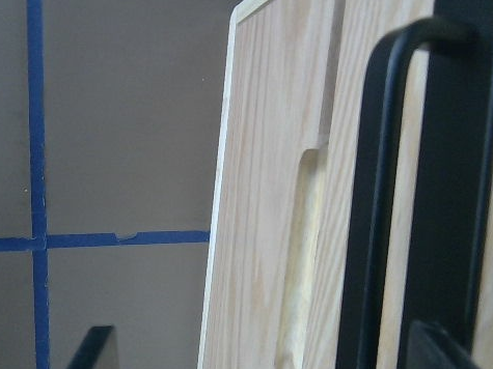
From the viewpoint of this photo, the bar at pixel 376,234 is 5.6 inches away.
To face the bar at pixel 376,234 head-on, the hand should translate 1.3 inches to the right and 1.5 inches up.
